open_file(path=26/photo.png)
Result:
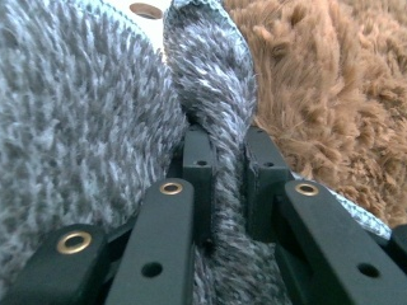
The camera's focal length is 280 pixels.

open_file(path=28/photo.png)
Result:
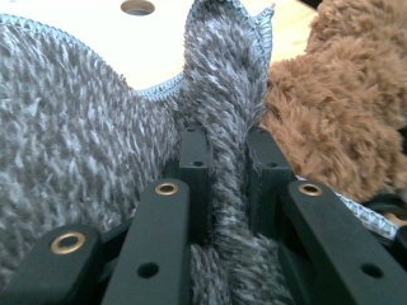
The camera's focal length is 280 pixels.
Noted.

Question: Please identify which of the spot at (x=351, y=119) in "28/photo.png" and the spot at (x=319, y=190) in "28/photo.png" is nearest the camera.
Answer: The spot at (x=319, y=190) in "28/photo.png"

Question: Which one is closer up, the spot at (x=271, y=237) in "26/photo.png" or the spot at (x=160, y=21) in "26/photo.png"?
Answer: The spot at (x=271, y=237) in "26/photo.png"

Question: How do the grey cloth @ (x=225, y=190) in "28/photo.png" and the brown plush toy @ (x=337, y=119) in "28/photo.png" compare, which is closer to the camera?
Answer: The grey cloth

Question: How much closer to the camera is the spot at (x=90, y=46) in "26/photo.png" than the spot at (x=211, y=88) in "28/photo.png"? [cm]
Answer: 2.9 cm

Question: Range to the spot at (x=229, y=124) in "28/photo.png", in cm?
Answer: 10.3 cm

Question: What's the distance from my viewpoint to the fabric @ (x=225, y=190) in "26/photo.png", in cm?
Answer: 9.4 cm

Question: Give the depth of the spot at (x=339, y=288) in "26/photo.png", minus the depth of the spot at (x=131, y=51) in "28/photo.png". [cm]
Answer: -28.9 cm

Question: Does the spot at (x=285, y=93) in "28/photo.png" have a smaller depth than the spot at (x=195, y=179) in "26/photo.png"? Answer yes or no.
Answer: No

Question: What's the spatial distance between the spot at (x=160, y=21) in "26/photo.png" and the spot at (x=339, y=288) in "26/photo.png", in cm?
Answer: 40.2 cm

